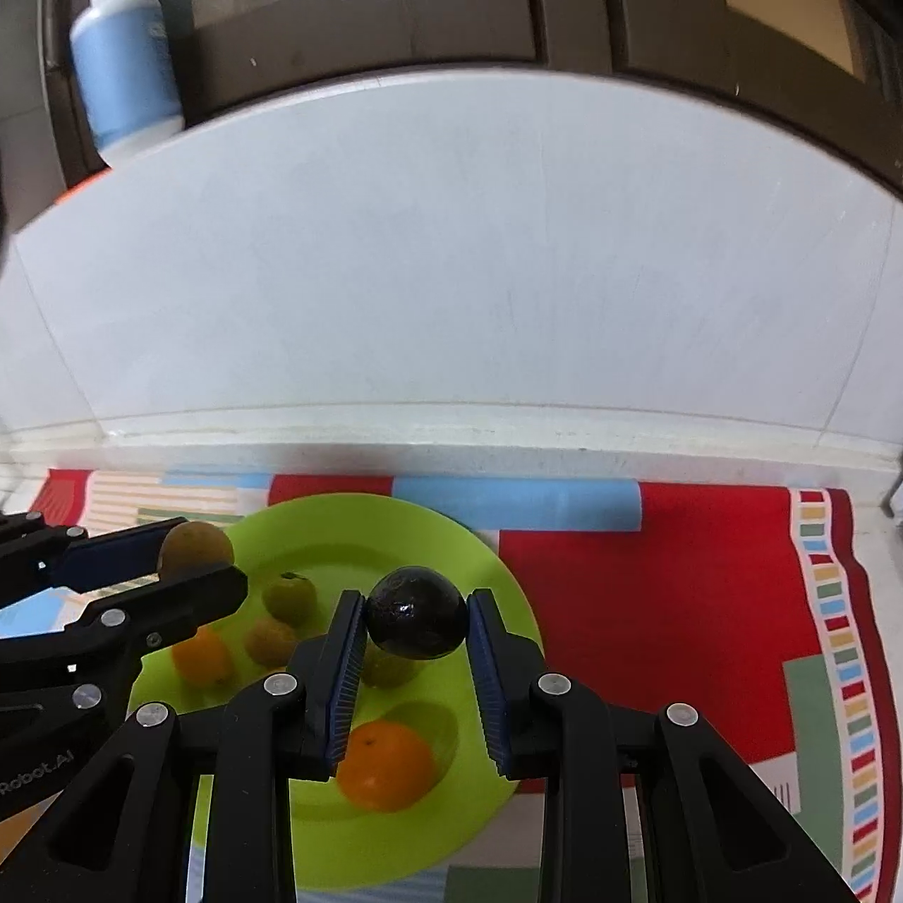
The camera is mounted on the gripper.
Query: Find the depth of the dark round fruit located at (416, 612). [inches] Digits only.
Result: 4
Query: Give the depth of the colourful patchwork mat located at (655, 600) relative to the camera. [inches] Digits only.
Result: 8
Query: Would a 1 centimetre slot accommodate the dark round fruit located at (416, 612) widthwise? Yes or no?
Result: No.
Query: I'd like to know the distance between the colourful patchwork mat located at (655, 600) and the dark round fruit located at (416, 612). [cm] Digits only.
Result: 17
